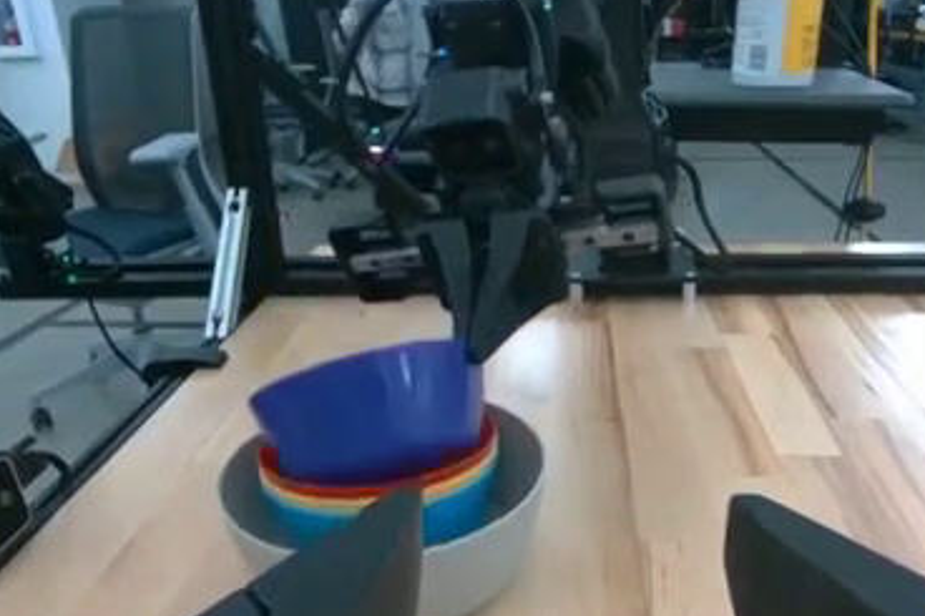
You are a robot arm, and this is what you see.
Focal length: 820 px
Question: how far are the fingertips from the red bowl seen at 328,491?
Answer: 0.267 metres

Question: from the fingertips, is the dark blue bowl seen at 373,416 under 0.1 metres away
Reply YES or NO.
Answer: NO

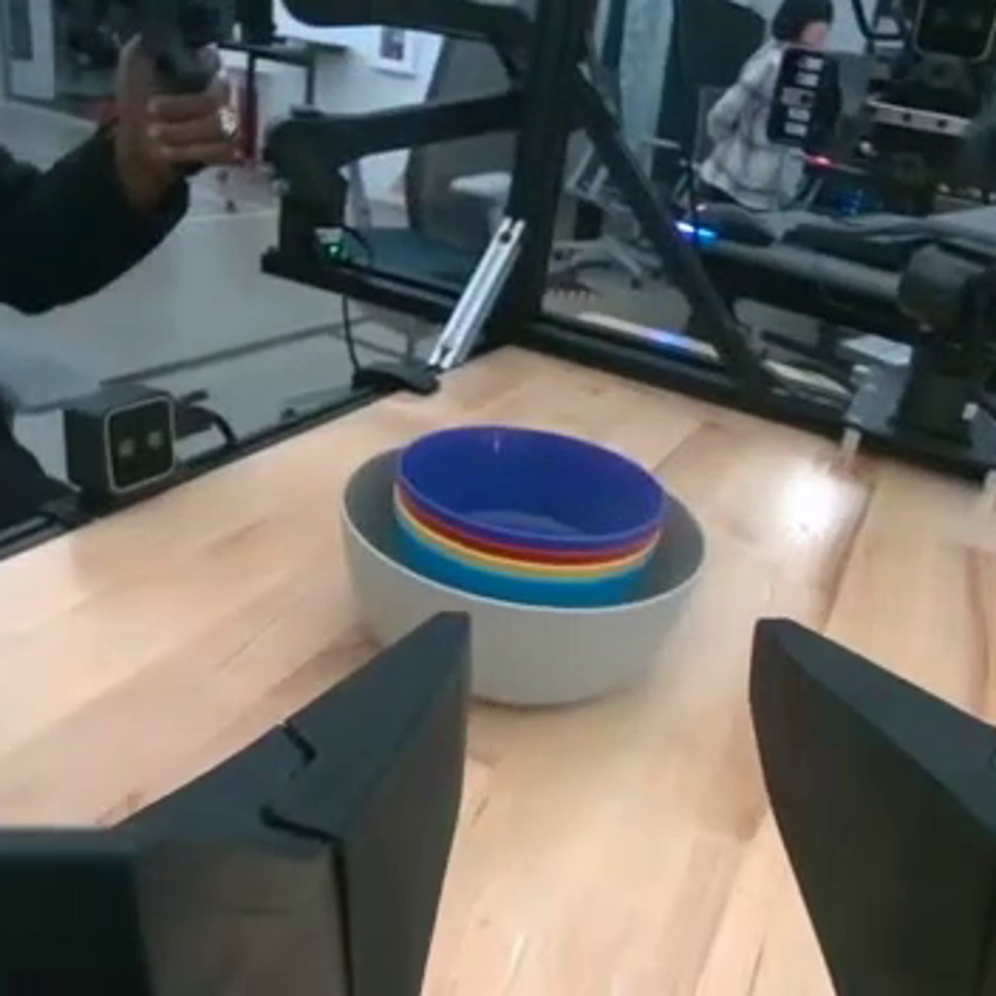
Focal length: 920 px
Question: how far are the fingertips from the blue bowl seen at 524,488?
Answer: 0.328 metres

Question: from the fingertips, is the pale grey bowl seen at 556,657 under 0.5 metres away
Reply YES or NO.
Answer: YES

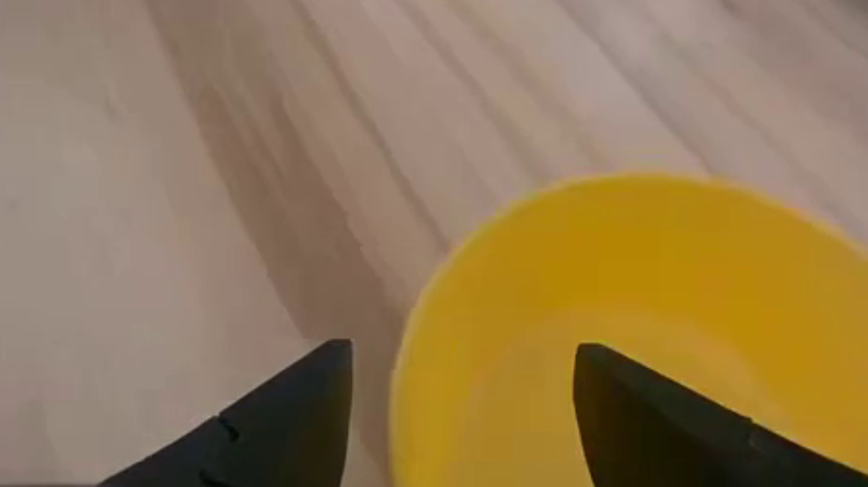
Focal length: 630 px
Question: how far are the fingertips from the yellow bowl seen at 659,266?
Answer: 0.081 metres

